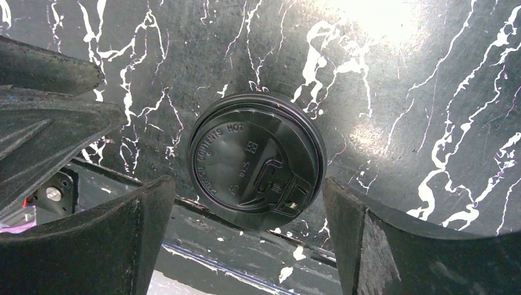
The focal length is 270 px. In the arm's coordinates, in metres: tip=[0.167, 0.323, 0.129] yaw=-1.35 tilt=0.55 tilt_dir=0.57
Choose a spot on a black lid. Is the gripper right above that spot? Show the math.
Black lid: pixel (257, 165)
Going straight down, the gripper lands at: (251, 172)
Error right in the picture ≈ 0.004 m
Error up in the picture ≈ 0.004 m
Picture right, in the arm's axes = (cos(yaw), sin(yaw)) = (cos(-1.35), sin(-1.35)) = (0.219, -0.976)
Picture up, in the arm's axes = (-sin(yaw), cos(yaw)) = (0.976, 0.219)
Move = error right × picture right + error up × picture up = 0.004 × (0.219, -0.976) + 0.004 × (0.976, 0.219) = (0.005, -0.003) m
Target = tip + move = (0.167, 0.323) + (0.005, -0.003) = (0.172, 0.320) m
Length of the move = √(0.005² + (-0.003)²) = 0.006 m
Lined up (within 0.02 m)? 0.006 < 0.02, so yes
